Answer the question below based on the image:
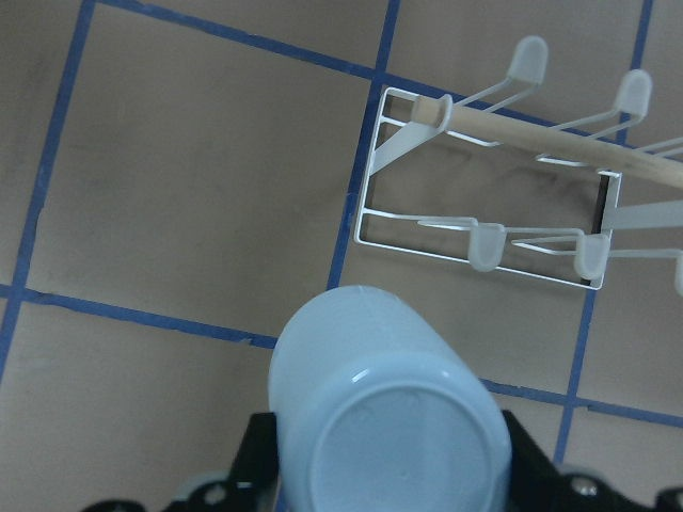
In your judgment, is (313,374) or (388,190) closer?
(313,374)

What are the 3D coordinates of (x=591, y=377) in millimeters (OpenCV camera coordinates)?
(231, 111, 460)

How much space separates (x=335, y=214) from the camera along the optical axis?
1.374 feet

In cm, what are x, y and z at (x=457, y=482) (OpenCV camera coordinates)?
(3.1, 6.1, 13.4)

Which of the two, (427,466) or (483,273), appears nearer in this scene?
(427,466)

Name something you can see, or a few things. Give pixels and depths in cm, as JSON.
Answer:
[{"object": "cup", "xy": [383, 426], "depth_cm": 13.2}, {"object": "rack", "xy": [512, 130], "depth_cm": 26.0}]

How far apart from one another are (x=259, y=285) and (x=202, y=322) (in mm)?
55

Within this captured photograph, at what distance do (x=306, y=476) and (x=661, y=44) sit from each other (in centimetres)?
52.1

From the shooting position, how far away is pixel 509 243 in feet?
1.446

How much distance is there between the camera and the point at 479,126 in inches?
10.11

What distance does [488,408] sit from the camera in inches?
5.35

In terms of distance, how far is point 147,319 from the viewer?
0.397m

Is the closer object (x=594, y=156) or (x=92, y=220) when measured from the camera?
(x=594, y=156)

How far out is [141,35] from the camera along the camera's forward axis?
389 mm

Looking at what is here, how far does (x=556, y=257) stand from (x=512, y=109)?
139 mm

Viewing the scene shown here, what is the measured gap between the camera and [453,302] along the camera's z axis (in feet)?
1.433

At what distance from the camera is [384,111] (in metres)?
0.424

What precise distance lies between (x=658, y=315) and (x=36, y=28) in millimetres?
588
